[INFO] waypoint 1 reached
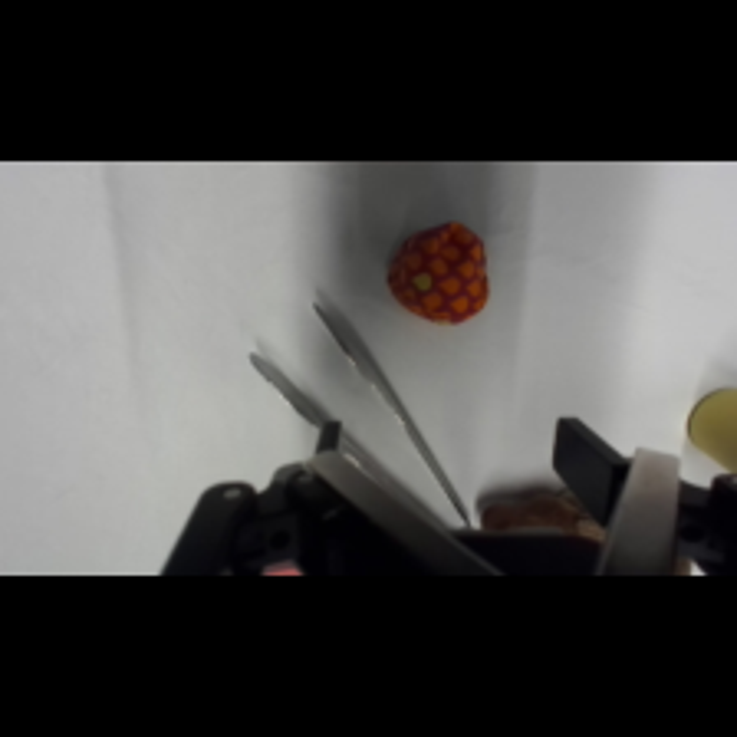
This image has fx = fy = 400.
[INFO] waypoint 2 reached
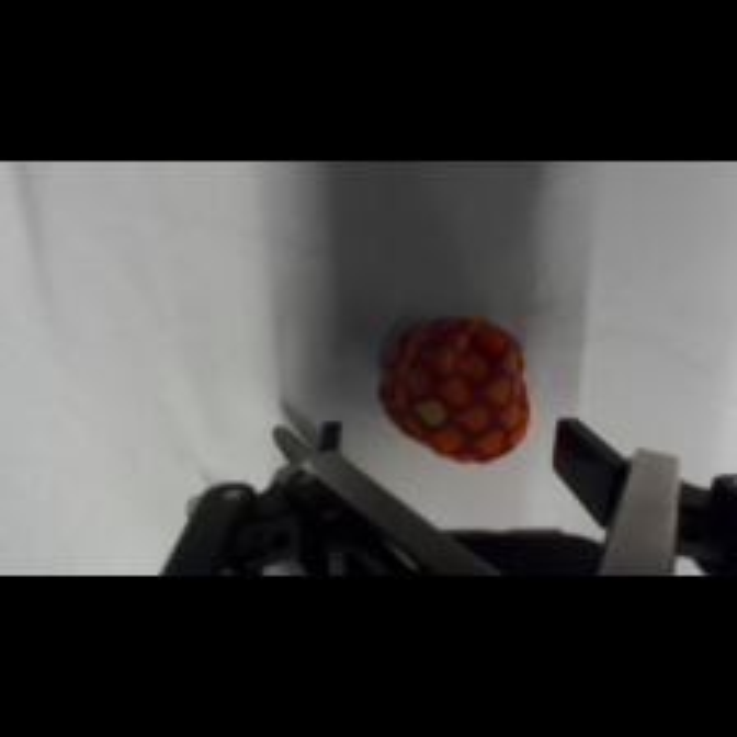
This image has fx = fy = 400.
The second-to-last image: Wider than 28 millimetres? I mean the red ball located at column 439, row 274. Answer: Yes.
